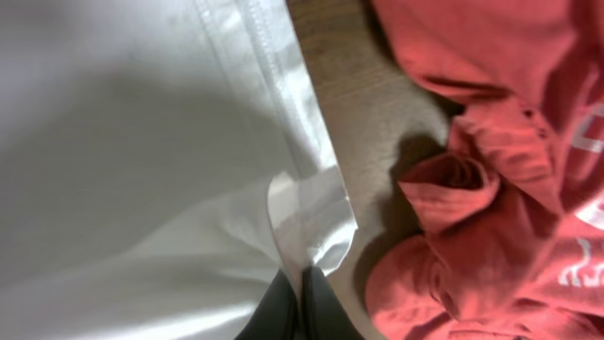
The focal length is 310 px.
1. Give a pixel on a stitched hem, and its distance along the optical axis in millimeters. Format: JSON
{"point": [274, 76], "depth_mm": 174}
2. From the camera's point of view, is the point at (152,295) more than 100 millimetres away? Format: JSON
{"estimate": true}
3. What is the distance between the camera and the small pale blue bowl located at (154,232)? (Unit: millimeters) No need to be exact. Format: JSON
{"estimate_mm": null}
